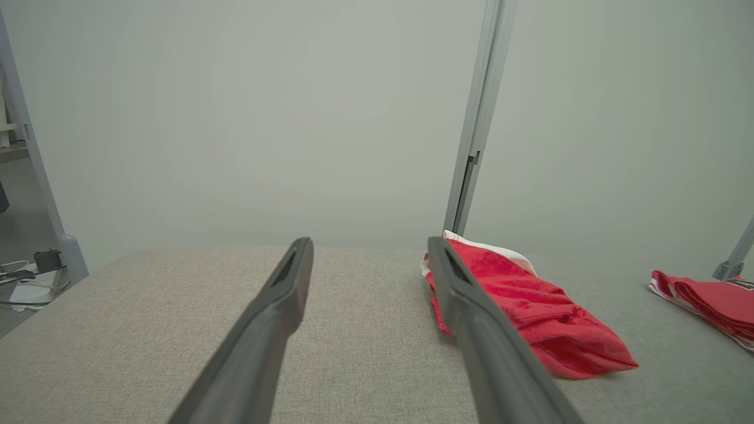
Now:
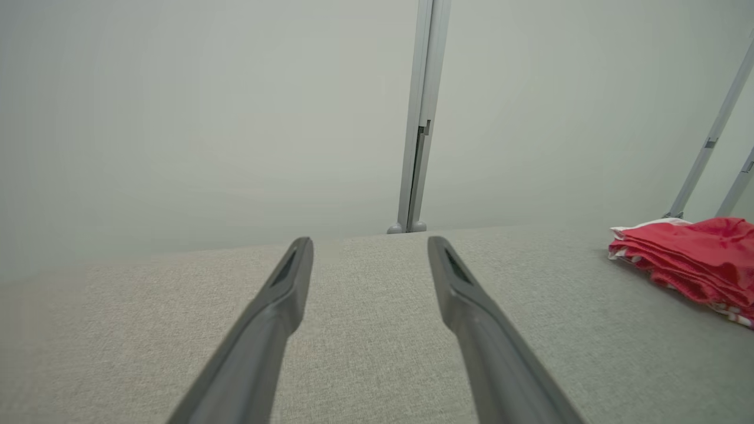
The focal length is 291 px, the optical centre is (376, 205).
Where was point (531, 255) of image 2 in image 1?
[566, 281]
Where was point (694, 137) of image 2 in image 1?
out of view
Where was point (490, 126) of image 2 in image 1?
[536, 161]
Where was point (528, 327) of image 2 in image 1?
hidden
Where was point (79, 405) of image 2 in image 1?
[206, 340]
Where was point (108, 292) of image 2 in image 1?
[214, 268]
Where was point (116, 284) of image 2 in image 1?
[219, 263]
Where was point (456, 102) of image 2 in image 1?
[505, 138]
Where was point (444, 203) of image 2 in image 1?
[487, 230]
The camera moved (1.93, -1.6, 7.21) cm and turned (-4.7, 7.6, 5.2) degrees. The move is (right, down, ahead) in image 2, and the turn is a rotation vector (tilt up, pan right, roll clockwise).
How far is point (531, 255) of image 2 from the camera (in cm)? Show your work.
Same point in image 1: (566, 281)
Lens distortion: small
Corrected for the turn = (566, 281) rotated by (4.7, -7.6, -5.2) degrees = (517, 237)
Shift in y = 237 − 255 = -18 px
Pixels from centre = 237 − 205 = 32 px
Depth = (focal length × move down − pixels from centre × move ahead) / shift = (291 × (-1.6) − 32 × 7.21) / (-18) = (-465.6 − 230.72) / (-18) = -696.32 / (-18) = 38.7 cm
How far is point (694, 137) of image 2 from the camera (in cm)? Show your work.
Same point in image 1: out of view, so can't triangulate
Depth by eye ≈ 83.3 cm
